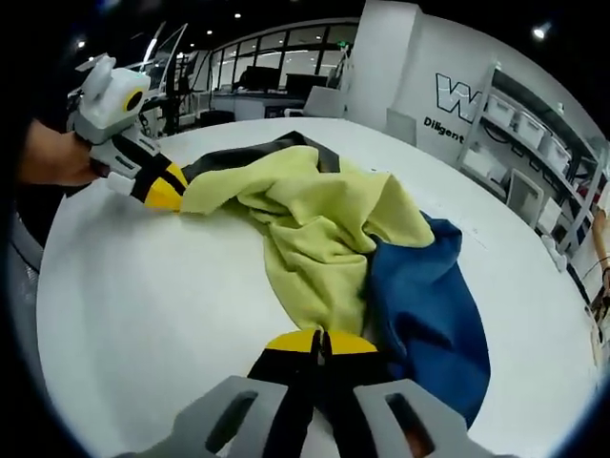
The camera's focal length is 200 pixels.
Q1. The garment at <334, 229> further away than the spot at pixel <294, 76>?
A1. No.

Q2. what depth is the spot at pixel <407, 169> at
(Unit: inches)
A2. Approx. 17.3 inches.

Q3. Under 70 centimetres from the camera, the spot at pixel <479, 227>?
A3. Yes.

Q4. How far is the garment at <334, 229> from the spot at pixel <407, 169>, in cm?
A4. Approx. 39.7 centimetres.

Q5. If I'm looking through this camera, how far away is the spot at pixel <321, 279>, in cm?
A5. Approx. 12.8 centimetres.

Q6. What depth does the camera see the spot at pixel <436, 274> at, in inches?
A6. Approx. 6.2 inches.

